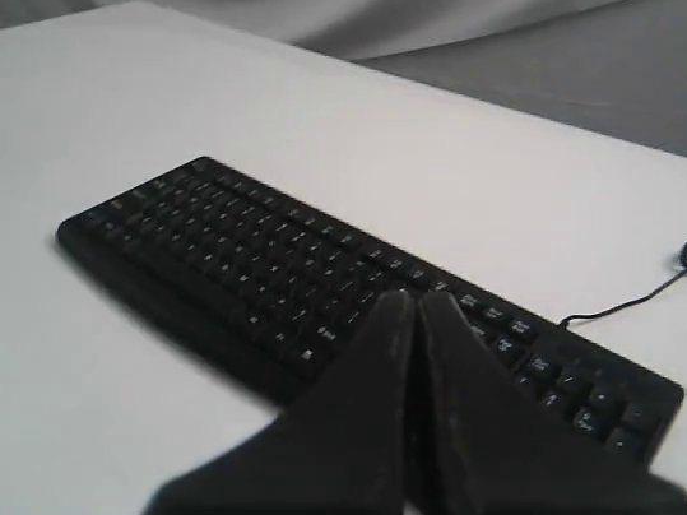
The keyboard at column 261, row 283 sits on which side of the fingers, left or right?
Left
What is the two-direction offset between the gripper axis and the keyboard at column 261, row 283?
Left: 9.7cm / down: 13.2cm
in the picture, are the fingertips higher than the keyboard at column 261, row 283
No
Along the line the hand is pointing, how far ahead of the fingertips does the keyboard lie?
28.0cm
